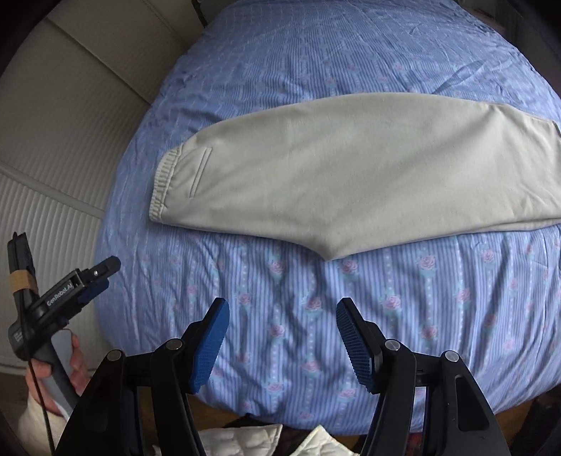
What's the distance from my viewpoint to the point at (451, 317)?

19.3 cm

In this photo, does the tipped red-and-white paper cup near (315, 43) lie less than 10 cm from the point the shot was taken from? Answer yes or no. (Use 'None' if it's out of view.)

None

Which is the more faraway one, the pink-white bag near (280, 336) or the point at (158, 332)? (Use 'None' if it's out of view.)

None

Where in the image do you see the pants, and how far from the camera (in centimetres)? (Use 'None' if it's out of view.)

(350, 175), 28.3 cm

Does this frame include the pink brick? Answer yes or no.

No

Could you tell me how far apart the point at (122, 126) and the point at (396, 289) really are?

164.1 cm

